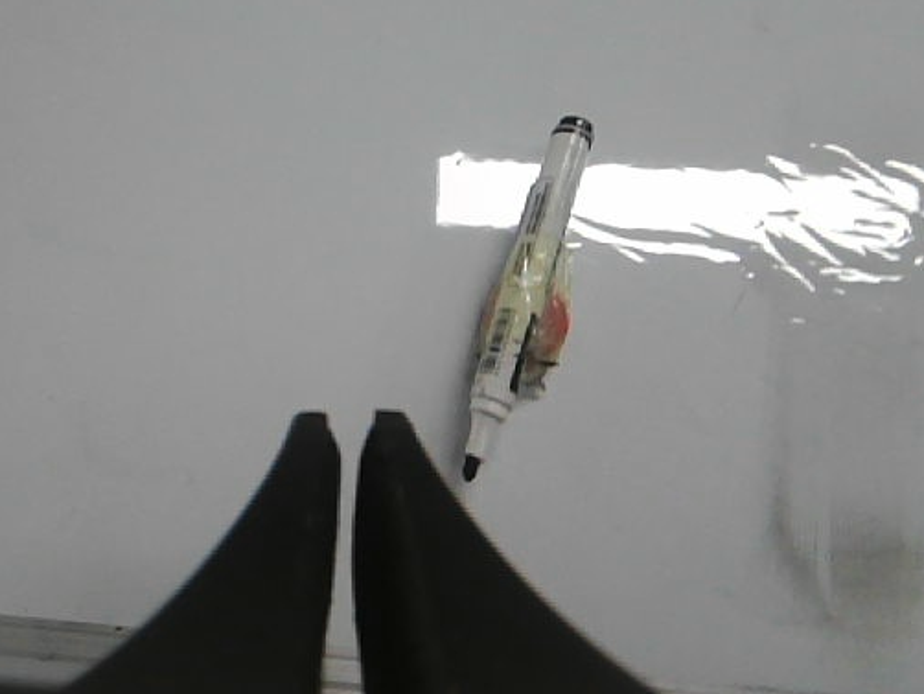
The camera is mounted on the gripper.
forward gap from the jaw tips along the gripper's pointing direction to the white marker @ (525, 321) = 17.8 cm
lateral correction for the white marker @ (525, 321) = right
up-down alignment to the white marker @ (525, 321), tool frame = 6.8 cm down
